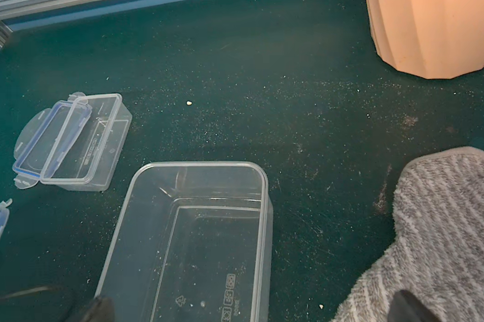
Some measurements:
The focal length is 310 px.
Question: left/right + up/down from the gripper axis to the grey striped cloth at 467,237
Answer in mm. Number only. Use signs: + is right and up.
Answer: (192, -104)

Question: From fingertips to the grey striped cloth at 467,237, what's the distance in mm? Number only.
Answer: 262

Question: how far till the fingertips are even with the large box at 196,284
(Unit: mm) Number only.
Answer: 177

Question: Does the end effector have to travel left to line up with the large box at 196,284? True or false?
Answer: true

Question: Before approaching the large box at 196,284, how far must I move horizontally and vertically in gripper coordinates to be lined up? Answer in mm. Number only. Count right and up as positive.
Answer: (-56, -199)

